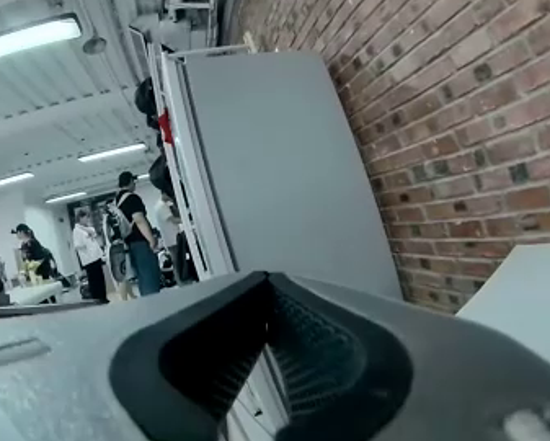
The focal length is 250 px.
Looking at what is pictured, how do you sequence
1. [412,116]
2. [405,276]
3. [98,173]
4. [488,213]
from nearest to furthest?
[488,213]
[412,116]
[405,276]
[98,173]

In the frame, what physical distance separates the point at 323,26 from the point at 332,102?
33.8 centimetres

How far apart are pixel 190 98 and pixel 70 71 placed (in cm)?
272.3

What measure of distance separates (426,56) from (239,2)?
154.1 cm

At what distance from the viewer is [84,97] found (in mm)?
2481

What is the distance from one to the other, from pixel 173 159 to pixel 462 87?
1128mm

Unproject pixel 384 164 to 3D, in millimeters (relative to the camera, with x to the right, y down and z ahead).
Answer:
(373, -178, 782)

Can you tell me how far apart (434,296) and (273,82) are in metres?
0.887

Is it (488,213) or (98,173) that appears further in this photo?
(98,173)

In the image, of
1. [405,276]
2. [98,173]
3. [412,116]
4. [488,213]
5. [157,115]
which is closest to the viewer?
[488,213]

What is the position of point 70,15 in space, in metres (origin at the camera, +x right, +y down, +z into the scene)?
(-1.401, -1.269, 0.971)

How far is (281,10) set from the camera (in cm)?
92.5

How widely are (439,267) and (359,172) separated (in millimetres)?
398

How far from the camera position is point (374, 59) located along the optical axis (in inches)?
24.64

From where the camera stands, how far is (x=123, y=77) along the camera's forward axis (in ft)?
7.857

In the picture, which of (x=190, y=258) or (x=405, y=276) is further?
(x=190, y=258)

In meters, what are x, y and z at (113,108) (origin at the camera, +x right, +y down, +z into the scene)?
(-2.253, -1.430, 2.772)

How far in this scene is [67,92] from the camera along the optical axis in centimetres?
224.8

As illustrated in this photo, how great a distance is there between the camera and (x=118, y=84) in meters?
2.496

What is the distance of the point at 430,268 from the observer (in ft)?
2.492

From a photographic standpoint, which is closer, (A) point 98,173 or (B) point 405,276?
(B) point 405,276

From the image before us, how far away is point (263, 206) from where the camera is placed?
0.663 meters

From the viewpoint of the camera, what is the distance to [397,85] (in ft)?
1.967
